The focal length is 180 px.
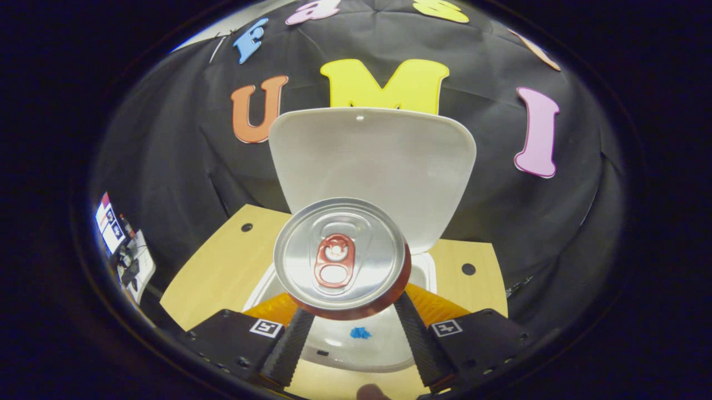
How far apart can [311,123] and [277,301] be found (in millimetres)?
159

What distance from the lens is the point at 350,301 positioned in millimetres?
74

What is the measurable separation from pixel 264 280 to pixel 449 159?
0.798 ft

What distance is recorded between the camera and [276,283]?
187 mm

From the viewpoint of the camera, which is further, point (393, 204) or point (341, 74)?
point (341, 74)

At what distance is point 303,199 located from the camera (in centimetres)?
19.5

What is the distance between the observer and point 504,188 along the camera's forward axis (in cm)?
38.2

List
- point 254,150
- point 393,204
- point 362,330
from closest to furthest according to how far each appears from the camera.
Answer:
1. point 393,204
2. point 362,330
3. point 254,150

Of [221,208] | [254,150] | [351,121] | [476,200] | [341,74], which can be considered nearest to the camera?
[351,121]

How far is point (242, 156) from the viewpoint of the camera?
23.72 inches

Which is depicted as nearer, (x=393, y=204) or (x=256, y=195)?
(x=393, y=204)

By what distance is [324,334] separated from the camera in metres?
0.314

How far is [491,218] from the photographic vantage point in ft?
1.535

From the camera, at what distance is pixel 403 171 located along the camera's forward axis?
149 millimetres

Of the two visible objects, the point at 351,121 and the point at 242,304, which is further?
the point at 242,304

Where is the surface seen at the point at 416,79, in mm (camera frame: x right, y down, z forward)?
(152, -369, 317)

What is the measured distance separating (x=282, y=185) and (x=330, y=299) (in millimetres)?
150

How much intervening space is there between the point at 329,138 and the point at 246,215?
2.488 feet

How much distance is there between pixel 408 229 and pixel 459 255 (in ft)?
1.568

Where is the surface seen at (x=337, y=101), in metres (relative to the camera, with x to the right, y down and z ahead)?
(-0.053, -0.335, 0.415)

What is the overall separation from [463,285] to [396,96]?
2.121 feet

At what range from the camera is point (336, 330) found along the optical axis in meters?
0.326

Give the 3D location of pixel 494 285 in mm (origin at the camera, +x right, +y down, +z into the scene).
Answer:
(457, 297, 394)
